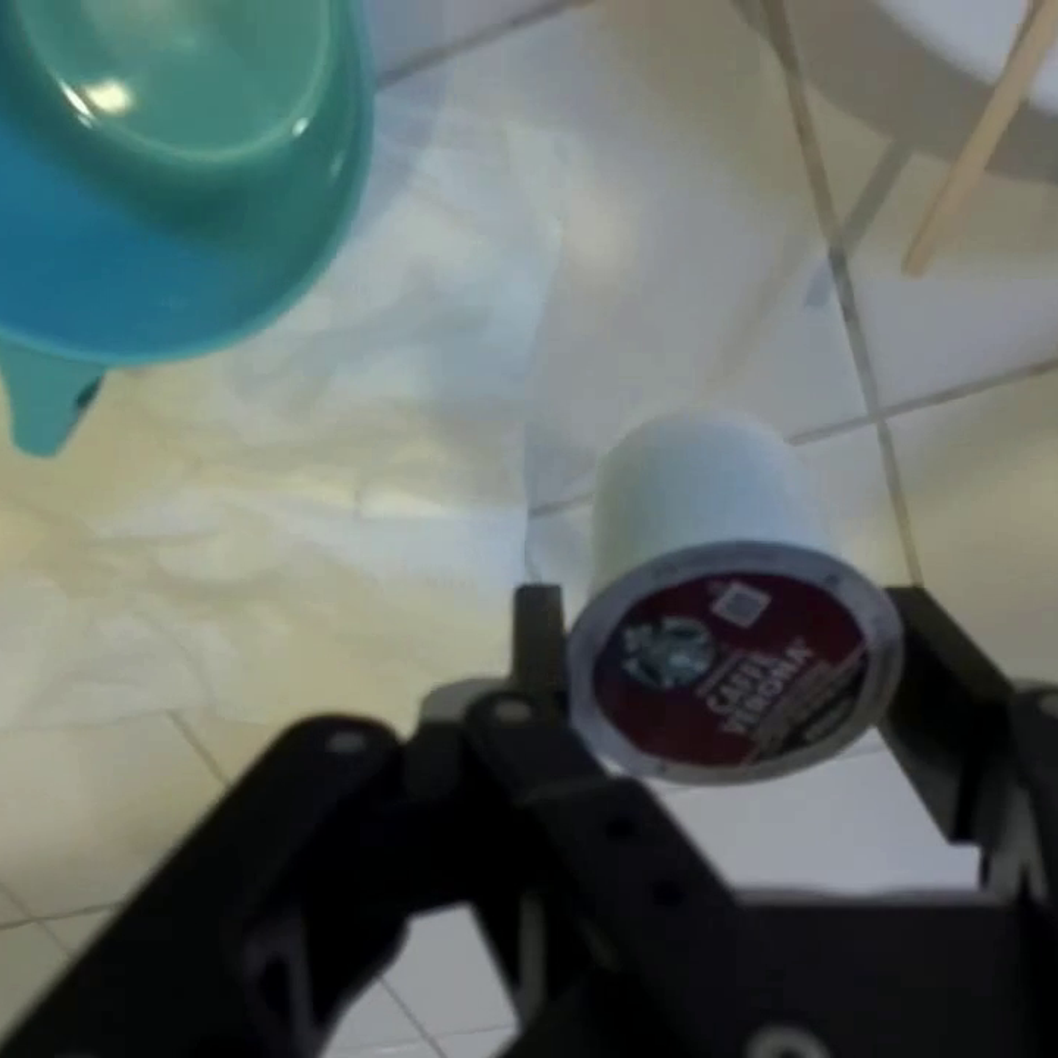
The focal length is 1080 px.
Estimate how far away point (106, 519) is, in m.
0.282
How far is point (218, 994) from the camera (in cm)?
8.3
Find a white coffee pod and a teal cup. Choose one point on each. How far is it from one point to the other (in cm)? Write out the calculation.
White coffee pod: at (736, 637), depth ≈ 15.0 cm
Teal cup: at (90, 156), depth ≈ 22.0 cm
Offset across the image ≈ 15.0 cm
Depth offset = 22.0 - 15.0 = 7.0 cm
Total distance = sqrt(offset across the image^2 + depth offset^2) = sqrt(15.0^2 + 7.0^2) = 16.6 cm
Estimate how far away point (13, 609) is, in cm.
30.9
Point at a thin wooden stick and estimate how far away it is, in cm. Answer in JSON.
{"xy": [1017, 83], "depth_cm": 18.7}
